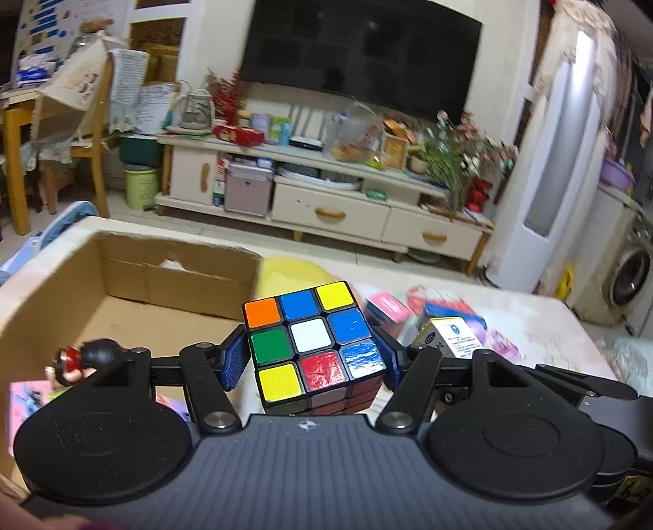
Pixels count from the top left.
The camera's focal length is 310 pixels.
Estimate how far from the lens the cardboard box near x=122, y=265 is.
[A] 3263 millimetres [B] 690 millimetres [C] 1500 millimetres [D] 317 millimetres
D
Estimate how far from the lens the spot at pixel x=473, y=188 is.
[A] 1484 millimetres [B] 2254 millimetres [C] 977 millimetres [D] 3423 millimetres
A
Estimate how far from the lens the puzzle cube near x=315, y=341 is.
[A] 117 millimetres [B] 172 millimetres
A
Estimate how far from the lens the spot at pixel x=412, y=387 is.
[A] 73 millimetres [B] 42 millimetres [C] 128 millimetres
A
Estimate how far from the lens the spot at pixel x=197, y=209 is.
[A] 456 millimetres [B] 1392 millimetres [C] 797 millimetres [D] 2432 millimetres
B
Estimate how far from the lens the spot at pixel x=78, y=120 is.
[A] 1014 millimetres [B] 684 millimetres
A
